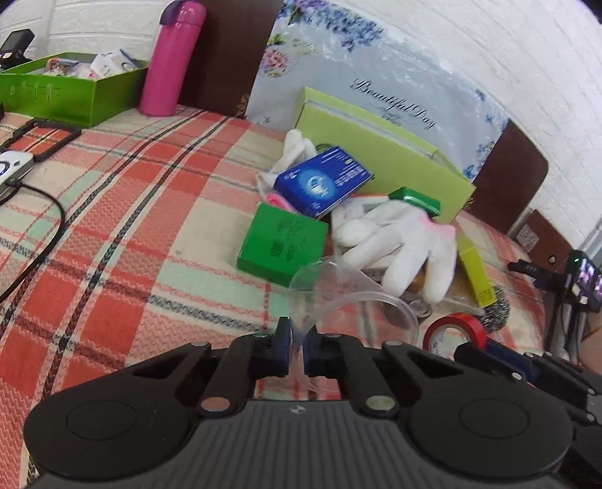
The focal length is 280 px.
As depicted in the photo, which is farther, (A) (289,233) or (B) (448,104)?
(B) (448,104)

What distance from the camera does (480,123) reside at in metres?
0.423

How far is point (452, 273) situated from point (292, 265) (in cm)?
14.6

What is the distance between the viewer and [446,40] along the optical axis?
0.342 meters

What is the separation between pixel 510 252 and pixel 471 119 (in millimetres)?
302

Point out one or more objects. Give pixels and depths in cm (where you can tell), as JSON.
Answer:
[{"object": "clear plastic cup", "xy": [353, 296]}, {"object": "green box", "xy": [282, 246], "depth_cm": 21.2}]

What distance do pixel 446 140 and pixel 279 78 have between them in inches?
13.06

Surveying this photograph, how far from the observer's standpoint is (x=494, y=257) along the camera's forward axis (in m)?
0.440

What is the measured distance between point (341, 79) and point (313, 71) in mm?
49

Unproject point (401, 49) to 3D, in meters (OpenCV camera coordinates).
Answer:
(0.171, -0.345, 0.352)

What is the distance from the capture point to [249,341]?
0.318 feet

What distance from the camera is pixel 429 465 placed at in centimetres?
3.7

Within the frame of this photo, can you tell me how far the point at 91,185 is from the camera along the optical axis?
0.665ft

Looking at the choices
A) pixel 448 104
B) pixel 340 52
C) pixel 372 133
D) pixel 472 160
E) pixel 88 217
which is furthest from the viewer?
pixel 472 160

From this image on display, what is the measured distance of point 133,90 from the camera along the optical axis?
0.325 m

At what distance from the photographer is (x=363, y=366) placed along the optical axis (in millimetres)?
78

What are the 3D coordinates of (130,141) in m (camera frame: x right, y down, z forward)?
(-0.204, -0.138, 0.273)

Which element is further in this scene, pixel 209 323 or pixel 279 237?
pixel 279 237
